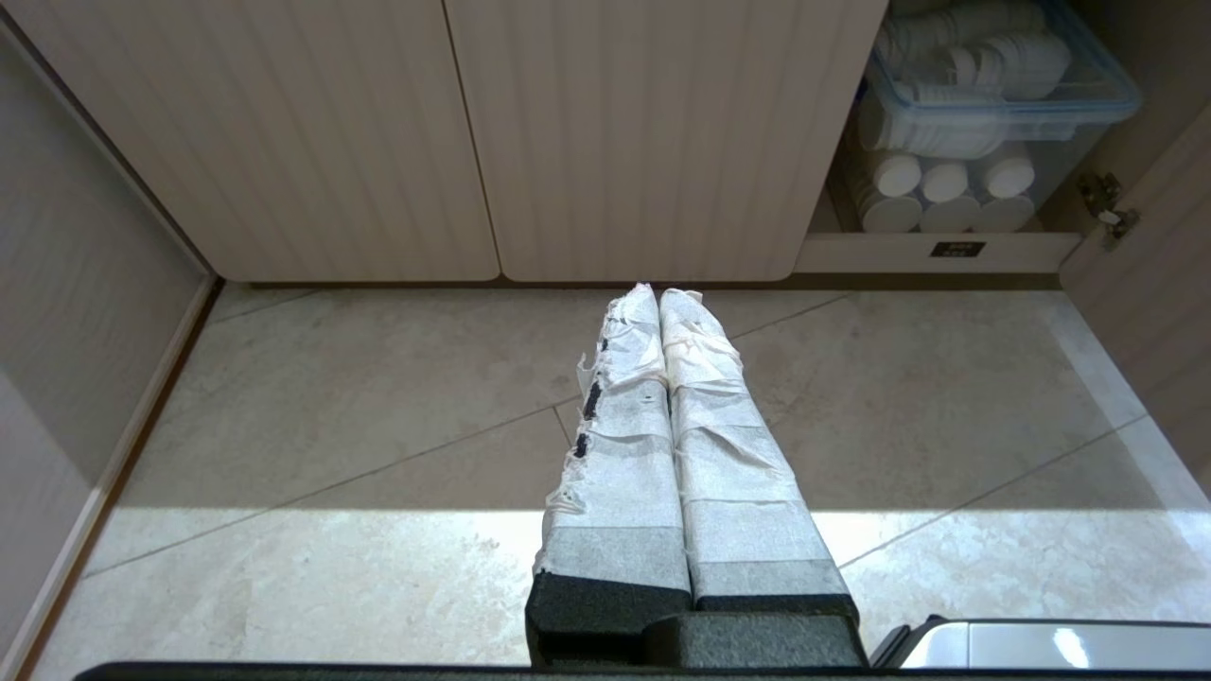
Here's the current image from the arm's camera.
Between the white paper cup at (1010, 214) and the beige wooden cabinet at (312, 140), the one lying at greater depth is the white paper cup.
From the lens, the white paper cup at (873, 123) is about 32 inches away.
